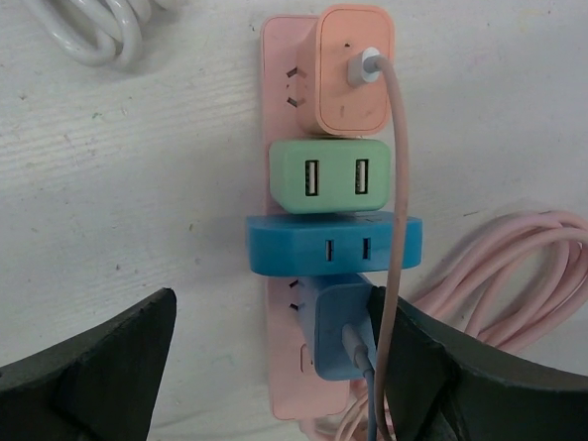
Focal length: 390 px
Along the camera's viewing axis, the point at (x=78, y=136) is 7 inches out.
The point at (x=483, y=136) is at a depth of 9 inches.
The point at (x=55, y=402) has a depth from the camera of 3 inches.
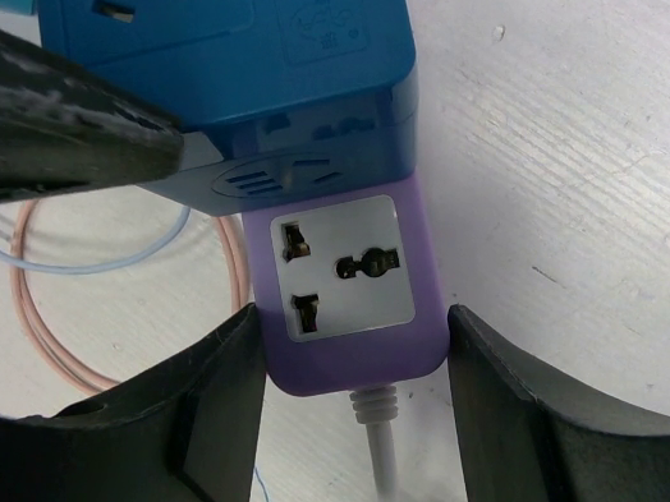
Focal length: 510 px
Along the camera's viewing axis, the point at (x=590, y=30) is 6 inches out.
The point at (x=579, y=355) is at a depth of 7 inches.
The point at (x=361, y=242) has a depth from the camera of 5 inches.
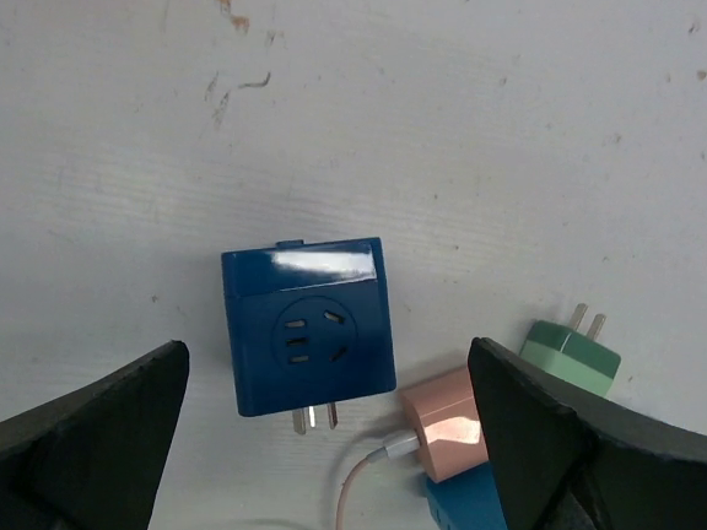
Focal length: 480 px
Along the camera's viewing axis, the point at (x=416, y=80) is 9 inches out.
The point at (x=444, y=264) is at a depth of 10 inches.
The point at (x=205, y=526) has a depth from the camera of 9 inches.
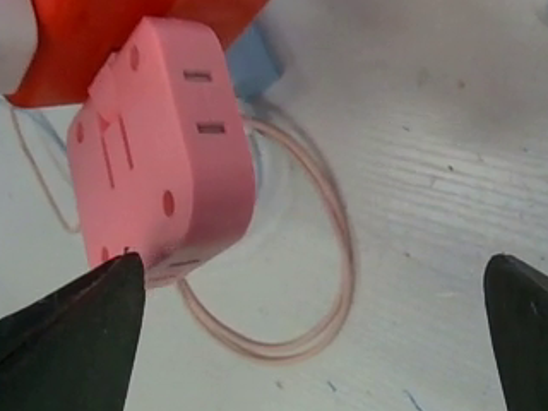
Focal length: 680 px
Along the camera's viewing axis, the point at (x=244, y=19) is 7 inches out.
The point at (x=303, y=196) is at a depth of 11 inches.
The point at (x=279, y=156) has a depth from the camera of 11 inches.
